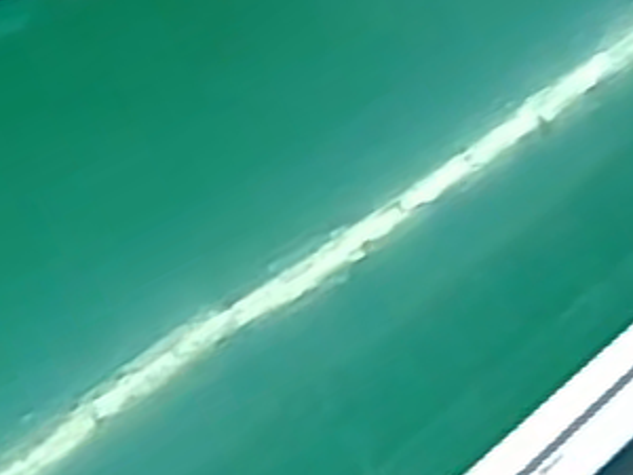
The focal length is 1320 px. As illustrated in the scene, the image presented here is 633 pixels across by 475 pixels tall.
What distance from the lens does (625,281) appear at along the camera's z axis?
2.151ft

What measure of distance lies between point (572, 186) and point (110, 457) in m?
0.276

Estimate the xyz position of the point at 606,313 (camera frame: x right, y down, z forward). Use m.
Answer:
(0.142, 0.037, 0.644)

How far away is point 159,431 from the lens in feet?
1.994

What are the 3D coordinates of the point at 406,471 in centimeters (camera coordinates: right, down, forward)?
(3.9, 10.0, 57.2)

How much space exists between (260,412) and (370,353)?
5.8cm

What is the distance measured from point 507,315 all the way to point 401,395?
2.74 inches

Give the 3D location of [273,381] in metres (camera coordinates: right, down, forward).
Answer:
(-0.020, 0.066, 0.622)

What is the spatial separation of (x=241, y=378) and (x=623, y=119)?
0.894ft

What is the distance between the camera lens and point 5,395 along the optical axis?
81.90 inches

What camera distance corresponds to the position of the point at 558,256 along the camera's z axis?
0.664m

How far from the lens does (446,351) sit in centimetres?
61.6

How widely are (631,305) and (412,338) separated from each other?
0.114m

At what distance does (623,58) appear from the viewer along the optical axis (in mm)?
809

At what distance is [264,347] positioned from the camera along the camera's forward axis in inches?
25.19

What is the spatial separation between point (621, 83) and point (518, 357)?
0.240 metres

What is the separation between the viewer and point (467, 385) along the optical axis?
60.1 cm

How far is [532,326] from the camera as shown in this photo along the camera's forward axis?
63.2 centimetres
